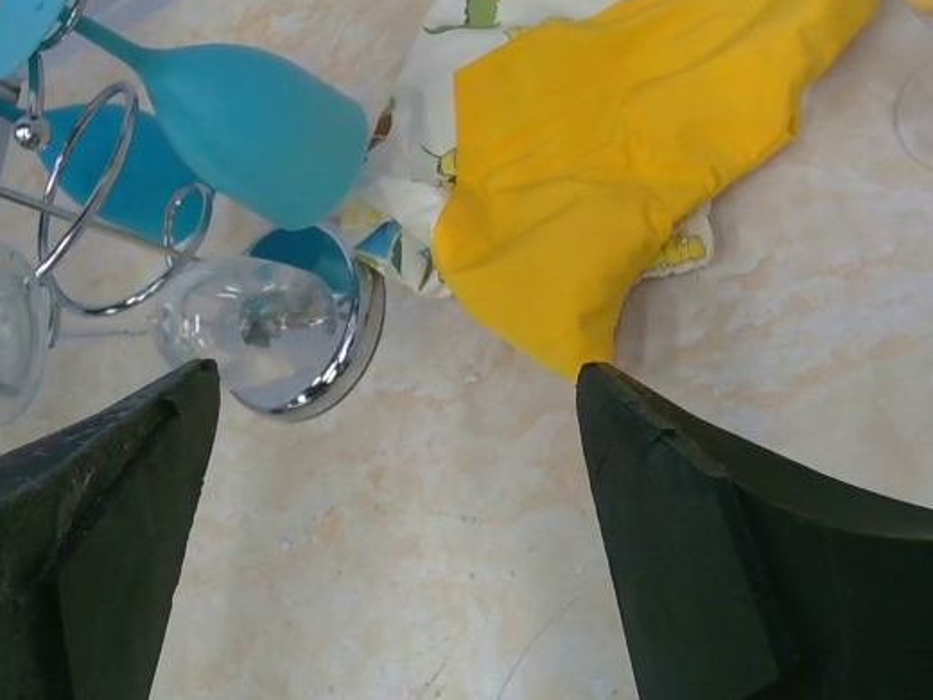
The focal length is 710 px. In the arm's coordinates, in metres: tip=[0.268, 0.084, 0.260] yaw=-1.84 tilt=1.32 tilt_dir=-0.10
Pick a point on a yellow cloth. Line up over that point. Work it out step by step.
Yellow cloth: at (605, 124)
Where the gripper would land: (683, 483)
Error right in the image ≈ -0.005 m
Error up in the image ≈ 0.185 m
Image right, in the arm's axes = (cos(yaw), sin(yaw)) = (cos(-1.84), sin(-1.84)) = (-0.266, -0.964)
Image up, in the arm's axes = (-sin(yaw), cos(yaw)) = (0.964, -0.266)
Move = error right · image right + error up · image up = -0.005 · (-0.266, -0.964) + 0.185 · (0.964, -0.266) = (0.180, -0.044) m
New position = tip + move = (0.268, 0.084) + (0.180, -0.044) = (0.448, 0.040) m
Length of the move = √(0.180² + (-0.044)²) = 0.185 m
Lined up to begin with (within 0.02 m)? 0.185 ≥ 0.02, so no
